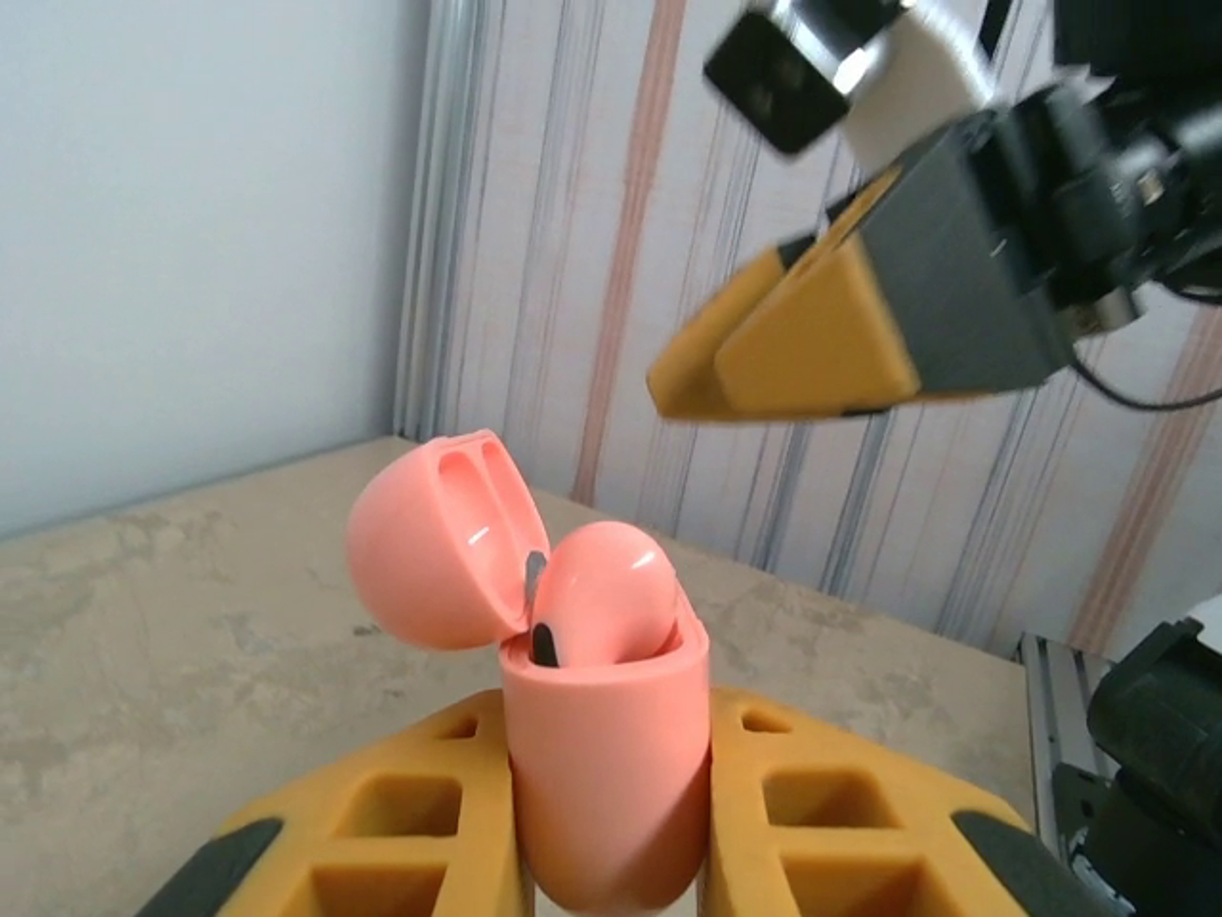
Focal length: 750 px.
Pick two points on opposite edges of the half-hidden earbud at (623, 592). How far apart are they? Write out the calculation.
Physical size ~ 1.6 cm
Edges: (532, 597), (680, 589)
Size in the image = sqrt((680 - 532)**2 + (597 - 589)**2) = 148 px
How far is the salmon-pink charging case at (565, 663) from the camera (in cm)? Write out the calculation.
Physical size ~ 4.7 cm
Edges: (429, 444), (696, 874)
Size in the image = sqrt((696 - 429)**2 + (874 - 444)**2) = 506 px
Distance from the camera = focal length * physical size / size in the image = 750 * 4.7 / 506 = 7.0 cm
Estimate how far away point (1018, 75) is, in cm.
61.0
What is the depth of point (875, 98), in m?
0.211
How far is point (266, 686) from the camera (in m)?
0.452
